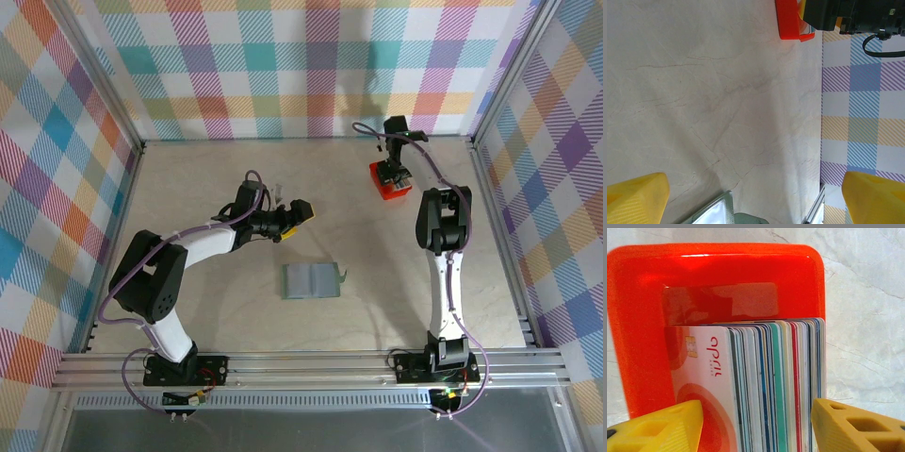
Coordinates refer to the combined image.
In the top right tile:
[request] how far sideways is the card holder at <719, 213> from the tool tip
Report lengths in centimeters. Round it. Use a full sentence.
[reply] To be in line with the card holder at <719, 213>, the fingertips should slide 4 centimeters to the left.
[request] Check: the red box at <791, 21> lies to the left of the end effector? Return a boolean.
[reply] false
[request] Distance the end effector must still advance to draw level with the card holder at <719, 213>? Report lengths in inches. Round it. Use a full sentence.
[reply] The gripper's remaining advance to be level with the card holder at <719, 213> is 3 inches.
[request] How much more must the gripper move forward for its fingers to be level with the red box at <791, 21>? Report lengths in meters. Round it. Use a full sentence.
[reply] Measured along the approach axis, the fingertips are short of the red box at <791, 21> by 0.28 meters.
